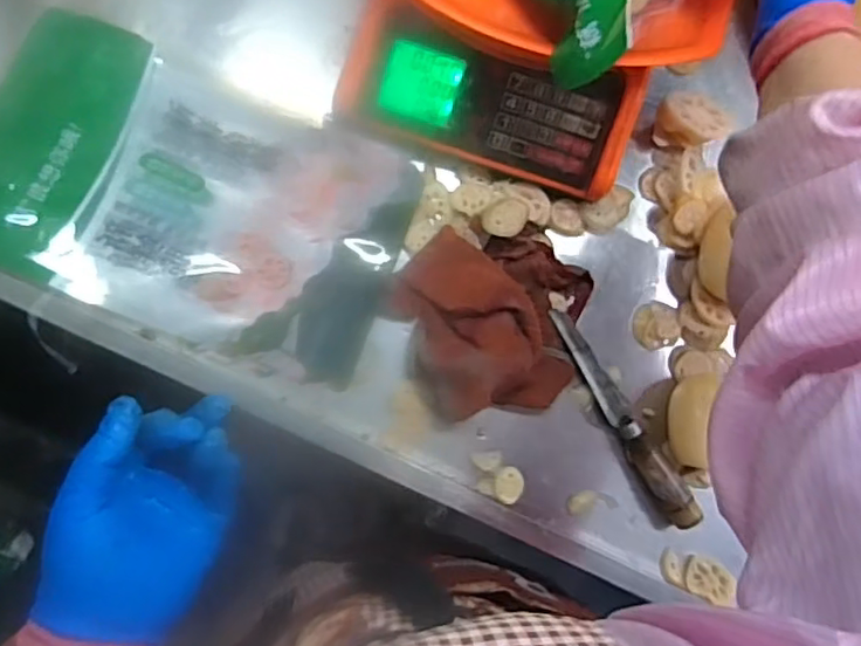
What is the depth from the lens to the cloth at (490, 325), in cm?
59.1
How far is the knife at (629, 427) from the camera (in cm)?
60.7
